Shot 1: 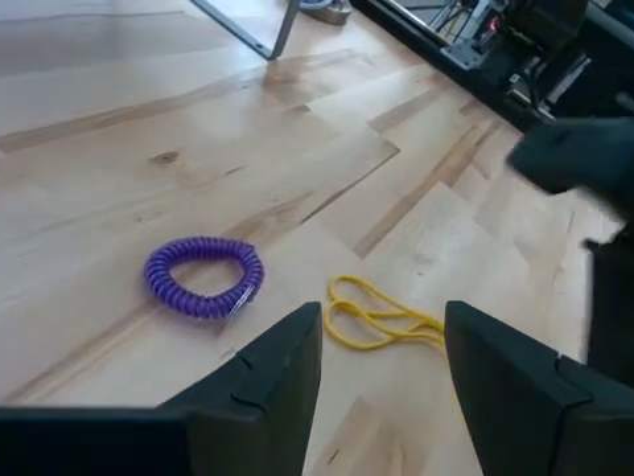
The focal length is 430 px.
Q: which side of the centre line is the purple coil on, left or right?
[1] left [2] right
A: 1
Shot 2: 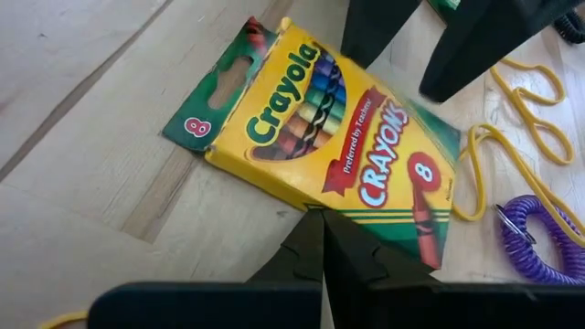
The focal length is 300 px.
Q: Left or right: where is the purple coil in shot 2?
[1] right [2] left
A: 1
